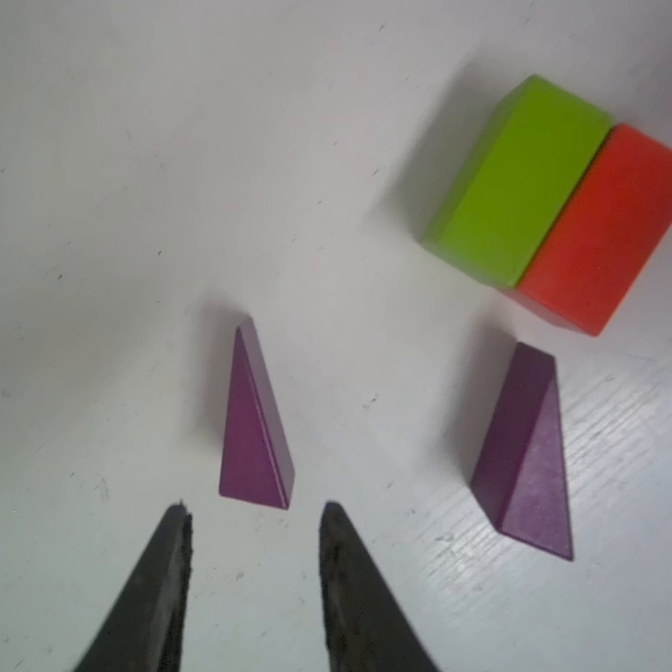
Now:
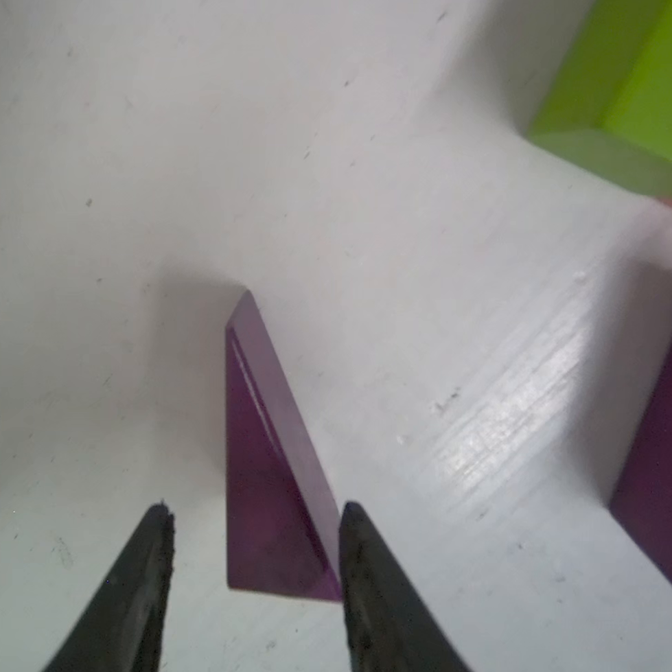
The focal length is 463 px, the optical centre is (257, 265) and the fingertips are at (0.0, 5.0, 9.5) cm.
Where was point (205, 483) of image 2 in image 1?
[211, 442]
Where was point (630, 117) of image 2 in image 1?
[454, 239]
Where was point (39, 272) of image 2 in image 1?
[121, 292]
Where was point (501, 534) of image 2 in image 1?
[401, 501]
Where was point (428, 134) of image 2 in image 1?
[364, 236]
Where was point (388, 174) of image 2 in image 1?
[341, 256]
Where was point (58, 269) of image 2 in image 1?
[133, 291]
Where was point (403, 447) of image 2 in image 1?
[341, 432]
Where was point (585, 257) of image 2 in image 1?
[456, 320]
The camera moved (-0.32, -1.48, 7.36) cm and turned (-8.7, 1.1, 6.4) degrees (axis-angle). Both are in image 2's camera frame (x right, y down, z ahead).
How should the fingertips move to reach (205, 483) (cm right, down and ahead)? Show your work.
In image 1: (211, 442)
Lens distortion: small
Corrected for the turn = (211, 442) rotated by (8.7, -1.1, -6.4) degrees = (220, 370)
Parallax in y = 370 - 483 = -113 px
Pixels from centre = 370 - 265 = 105 px
Depth = (focal length · move down - pixels from centre · move ahead) / parallax = (463 · (-1.48) - 105 · 7.36) / (-113) = (-685.24 - 772.8) / (-113) = -1458.04 / (-113) = 12.9 cm
Right of the camera ≈ -1.4 cm
Down from the camera ≈ 5.7 cm
Offset = (right, down, depth) - fingertips = (-1.4, 5.7, 12.9) - (0.0, 5.0, 9.5) = (-1.4, 0.7, 3.4) cm
Between the fingers? no
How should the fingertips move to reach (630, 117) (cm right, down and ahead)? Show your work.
In image 1: (454, 239)
Lens distortion: small
Corrected for the turn = (454, 239) rotated by (8.7, -1.1, -6.4) degrees = (440, 146)
Parallax in x = 440 - 630 = -190 px
Pixels from centre = 440 - 257 = 183 px
Depth = (focal length · move right - pixels from centre · move ahead) / parallax = (463 · (-0.32) - 183 · 7.36) / (-190) = (-148.16 - 1346.88) / (-190) = -1495.04 / (-190) = 7.9 cm
Right of the camera = (x - centre x) · depth / focal length = (630 - 257) · 7.9 / 463 = 6.4 cm
Down from the camera = (y - centre y) · depth / focal length = (117 - 265) · 7.9 / 463 = -2.5 cm
Offset = (right, down, depth) - fingertips = (6.4, -2.5, 7.9) - (0.0, 5.0, 9.5) = (6.4, -7.5, -1.6) cm
Between the fingers? no
